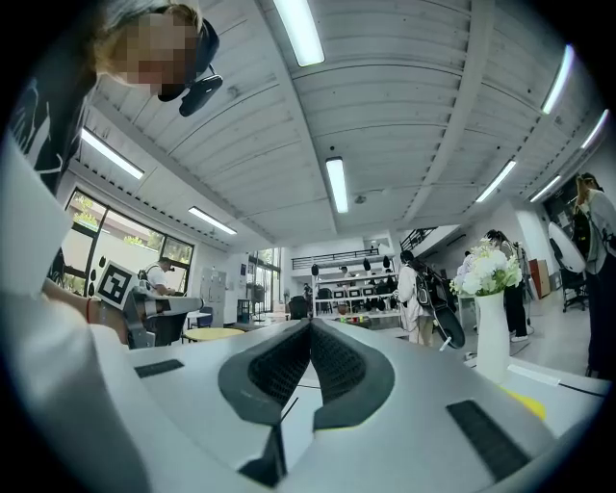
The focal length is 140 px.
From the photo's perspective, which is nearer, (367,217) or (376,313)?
(376,313)

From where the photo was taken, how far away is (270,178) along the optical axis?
7.203 feet

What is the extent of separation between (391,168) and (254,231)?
10.741 ft

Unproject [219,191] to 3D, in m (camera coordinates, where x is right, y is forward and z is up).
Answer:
(-1.668, 2.325, 1.041)

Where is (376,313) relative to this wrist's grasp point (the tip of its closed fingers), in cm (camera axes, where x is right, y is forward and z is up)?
(135.8, 252.9, -128.8)

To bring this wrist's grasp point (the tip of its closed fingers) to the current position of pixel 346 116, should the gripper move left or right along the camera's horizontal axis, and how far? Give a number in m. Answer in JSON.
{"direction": "right", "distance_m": 0.429}

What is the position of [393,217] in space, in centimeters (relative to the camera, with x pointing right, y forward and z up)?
(215.5, 341.8, 78.6)

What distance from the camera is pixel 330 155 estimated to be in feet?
6.038

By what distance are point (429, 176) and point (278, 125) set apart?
8.396ft

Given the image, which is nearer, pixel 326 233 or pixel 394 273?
pixel 394 273

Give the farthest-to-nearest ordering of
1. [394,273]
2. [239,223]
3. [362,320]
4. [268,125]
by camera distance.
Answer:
[239,223]
[394,273]
[362,320]
[268,125]

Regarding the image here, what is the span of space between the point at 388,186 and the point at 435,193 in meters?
1.193

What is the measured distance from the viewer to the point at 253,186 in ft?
7.601

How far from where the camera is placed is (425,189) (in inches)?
87.94

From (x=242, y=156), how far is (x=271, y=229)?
7.524ft

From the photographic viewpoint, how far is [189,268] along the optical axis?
3.545 metres

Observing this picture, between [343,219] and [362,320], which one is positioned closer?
[362,320]

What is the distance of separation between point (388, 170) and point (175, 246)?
5.318 metres

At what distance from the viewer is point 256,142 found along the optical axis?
1.573m

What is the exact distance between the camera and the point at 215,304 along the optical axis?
3494 millimetres

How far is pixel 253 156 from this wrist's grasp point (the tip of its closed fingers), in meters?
2.270

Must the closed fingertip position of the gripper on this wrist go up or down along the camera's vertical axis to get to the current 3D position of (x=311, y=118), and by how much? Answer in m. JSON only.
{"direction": "up", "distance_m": 1.533}

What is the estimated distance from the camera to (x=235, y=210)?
287.7 cm

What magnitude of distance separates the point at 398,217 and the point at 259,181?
342.4cm

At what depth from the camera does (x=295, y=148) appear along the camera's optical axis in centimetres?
171.0

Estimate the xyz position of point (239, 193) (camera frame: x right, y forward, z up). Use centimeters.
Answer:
(-132.0, 244.0, 101.1)

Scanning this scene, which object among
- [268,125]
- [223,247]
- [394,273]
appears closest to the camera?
[268,125]
